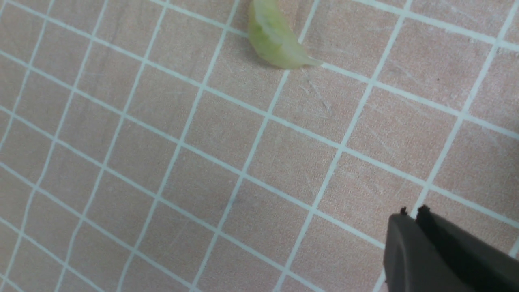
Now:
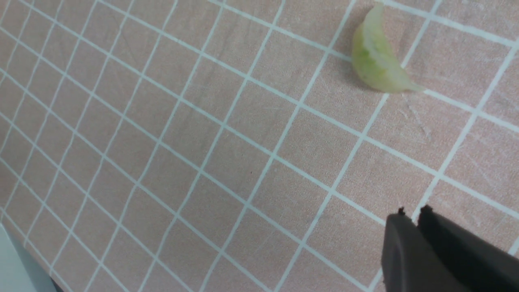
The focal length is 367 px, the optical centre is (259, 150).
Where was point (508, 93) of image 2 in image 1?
[399, 61]
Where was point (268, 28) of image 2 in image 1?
[162, 7]
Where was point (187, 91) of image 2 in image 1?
[80, 81]
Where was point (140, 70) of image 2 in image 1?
[27, 62]
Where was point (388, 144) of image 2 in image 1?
[292, 121]
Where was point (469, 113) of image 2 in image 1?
[365, 84]
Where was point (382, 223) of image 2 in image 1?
[293, 201]
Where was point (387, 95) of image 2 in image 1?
[288, 72]
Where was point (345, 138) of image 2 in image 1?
[251, 118]
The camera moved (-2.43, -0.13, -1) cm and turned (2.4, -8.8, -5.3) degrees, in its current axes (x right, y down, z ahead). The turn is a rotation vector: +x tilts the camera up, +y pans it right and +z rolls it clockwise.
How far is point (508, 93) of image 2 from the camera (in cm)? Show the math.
In image 1: (399, 61)
Lens distortion: small
With the camera's turn undone = (399, 61) rotated by (-2.4, 8.8, 5.3) degrees = (474, 88)
Disparity in x = 474 - 508 = -34 px
Pixels from centre = 474 - 259 = 215 px
Depth = (focal length · move right - pixels from centre · move ahead) / disparity = (367 · (-2.43) - 215 · (-1)) / (-34) = (-891.81 - (-215)) / (-34) = -676.81 / (-34) = 19.9 cm
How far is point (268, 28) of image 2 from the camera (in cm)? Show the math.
In image 1: (162, 7)
Lens distortion: small
With the camera's turn undone = (162, 7) rotated by (-2.4, 8.8, 5.3) degrees = (234, 22)
Disparity in x = 234 - 268 = -34 px
Pixels from centre = 234 - 259 = -25 px
Depth = (focal length · move right - pixels from centre · move ahead) / disparity = (367 · (-2.43) - (-25) · (-1)) / (-34) = (-891.81 - 25) / (-34) = -916.81 / (-34) = 27.0 cm
